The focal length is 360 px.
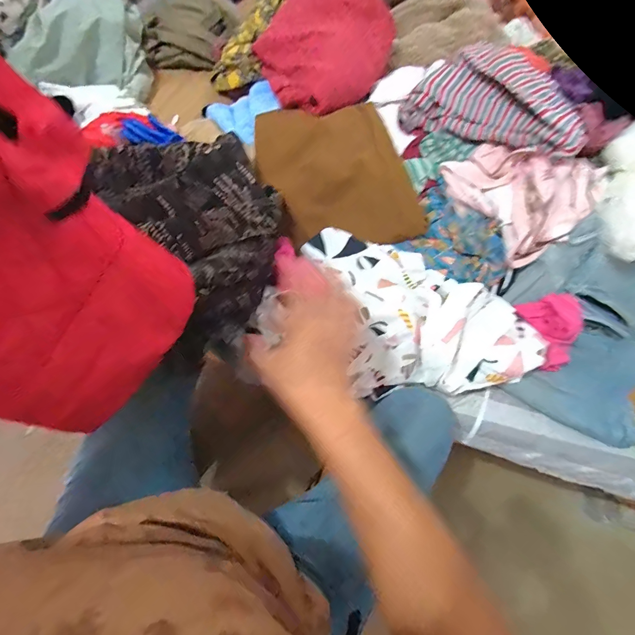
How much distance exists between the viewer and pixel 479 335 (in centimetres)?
58.2

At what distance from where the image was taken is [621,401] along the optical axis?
1.853 feet

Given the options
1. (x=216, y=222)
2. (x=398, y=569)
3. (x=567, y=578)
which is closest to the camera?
(x=398, y=569)

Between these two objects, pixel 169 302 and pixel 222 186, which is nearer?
pixel 169 302

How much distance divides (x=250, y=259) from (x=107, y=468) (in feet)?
1.116

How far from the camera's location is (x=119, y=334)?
34.2cm

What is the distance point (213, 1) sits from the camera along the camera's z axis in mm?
873

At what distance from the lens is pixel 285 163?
26.37 inches

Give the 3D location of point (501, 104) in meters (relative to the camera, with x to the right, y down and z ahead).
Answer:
(0.310, -0.359, 0.613)

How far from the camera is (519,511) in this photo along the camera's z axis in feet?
2.872

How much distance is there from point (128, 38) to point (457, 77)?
0.706 metres

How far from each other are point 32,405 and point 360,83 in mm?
771

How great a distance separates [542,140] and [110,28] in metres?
0.871

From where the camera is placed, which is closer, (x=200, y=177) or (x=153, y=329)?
(x=153, y=329)

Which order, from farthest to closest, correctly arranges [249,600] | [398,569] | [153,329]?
1. [153,329]
2. [398,569]
3. [249,600]

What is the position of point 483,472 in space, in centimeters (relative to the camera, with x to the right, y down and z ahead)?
(41.7, 38.8, 91.0)

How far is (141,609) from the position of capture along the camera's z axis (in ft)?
0.636

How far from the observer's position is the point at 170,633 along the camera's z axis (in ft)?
0.605

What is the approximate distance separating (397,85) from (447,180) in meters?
0.316

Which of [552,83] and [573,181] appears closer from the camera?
[573,181]

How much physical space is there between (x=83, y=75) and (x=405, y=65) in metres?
0.688

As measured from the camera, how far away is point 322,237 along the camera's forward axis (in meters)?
0.630

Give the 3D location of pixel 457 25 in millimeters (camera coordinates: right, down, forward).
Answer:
(300, -626, 778)
